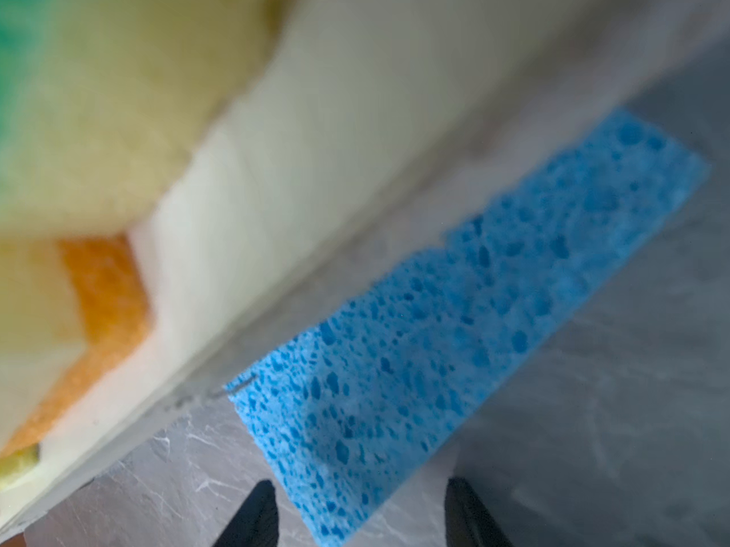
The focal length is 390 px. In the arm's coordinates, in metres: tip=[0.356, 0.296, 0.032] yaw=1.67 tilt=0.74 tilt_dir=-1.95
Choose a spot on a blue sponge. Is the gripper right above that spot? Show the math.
Blue sponge: pixel (352, 403)
Spot straight below the gripper: (364, 492)
Offset right in the picture ≈ -0.004 m
Offset up in the picture ≈ 0.021 m
Picture right, in the arm's axes = (cos(yaw), sin(yaw)) = (cos(1.67), sin(1.67)) = (-0.099, 0.995)
Picture up, in the arm's axes = (-sin(yaw), cos(yaw)) = (-0.995, -0.099)
Move = offset right · picture right + offset up · picture up = -0.004 · (-0.099, 0.995) + 0.021 · (-0.995, -0.099) = (-0.020, -0.006) m
New position = tip + move = (0.356, 0.296) + (-0.020, -0.006) = (0.336, 0.290) m
Length of the move = √((-0.020)² + (-0.006)²) = 0.021 m
Lined up (within 0.02 m)? 0.021 ≥ 0.02, so no
